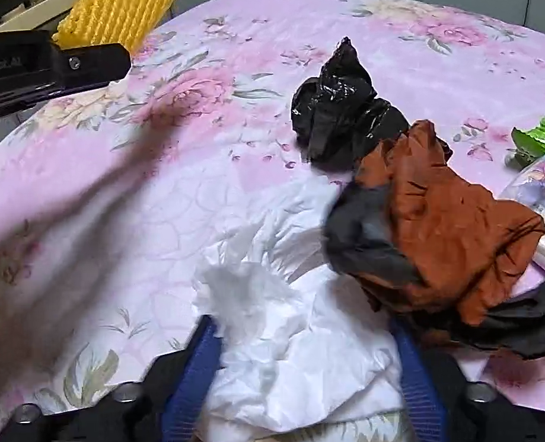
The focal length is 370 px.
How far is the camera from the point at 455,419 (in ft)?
0.214

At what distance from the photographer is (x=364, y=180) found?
0.107 m

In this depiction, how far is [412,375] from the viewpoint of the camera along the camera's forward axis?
9.2cm

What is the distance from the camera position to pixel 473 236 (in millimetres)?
90

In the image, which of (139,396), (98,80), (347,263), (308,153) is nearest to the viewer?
(139,396)

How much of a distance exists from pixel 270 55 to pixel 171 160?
0.147 metres

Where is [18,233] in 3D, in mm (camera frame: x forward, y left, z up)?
(184, 157, -6)

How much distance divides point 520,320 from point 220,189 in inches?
5.69

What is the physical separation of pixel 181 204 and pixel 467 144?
16.2 centimetres

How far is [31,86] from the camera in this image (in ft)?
0.301

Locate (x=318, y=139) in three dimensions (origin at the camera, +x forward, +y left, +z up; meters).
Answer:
(0.171, -0.022, 0.039)

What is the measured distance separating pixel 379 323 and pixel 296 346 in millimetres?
28

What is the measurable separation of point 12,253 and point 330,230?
18.4cm

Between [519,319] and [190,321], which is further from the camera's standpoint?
[190,321]

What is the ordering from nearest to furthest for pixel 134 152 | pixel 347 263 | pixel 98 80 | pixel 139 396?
pixel 139 396 → pixel 347 263 → pixel 98 80 → pixel 134 152

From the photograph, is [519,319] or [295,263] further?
[295,263]

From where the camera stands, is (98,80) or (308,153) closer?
(98,80)

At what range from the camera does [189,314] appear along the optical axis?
0.447 feet

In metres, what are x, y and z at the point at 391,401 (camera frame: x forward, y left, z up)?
(0.101, -0.037, -0.057)

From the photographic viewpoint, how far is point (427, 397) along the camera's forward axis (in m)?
0.078

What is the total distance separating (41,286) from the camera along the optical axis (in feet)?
0.504

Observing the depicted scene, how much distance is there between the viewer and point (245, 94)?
0.816 feet

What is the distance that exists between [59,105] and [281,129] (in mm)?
234
